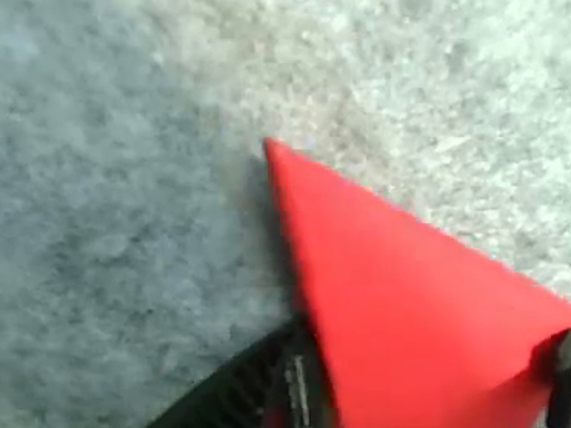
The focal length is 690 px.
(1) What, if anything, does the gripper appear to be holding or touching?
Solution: It appears to be touching a flat, bright red piece with a pointed corner.
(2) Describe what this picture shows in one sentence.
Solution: A blurry close-up shows a bright red pointed shape over a speckled grey surface, with dark gripper parts at the bottom and right edges.
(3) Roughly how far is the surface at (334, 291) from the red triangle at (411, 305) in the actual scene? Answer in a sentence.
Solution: My estimate is 1.3 centimetres.
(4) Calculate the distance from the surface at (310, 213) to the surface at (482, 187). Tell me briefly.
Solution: Roughly 3.1 centimetres.
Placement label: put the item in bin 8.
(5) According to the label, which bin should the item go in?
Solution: Bin 8
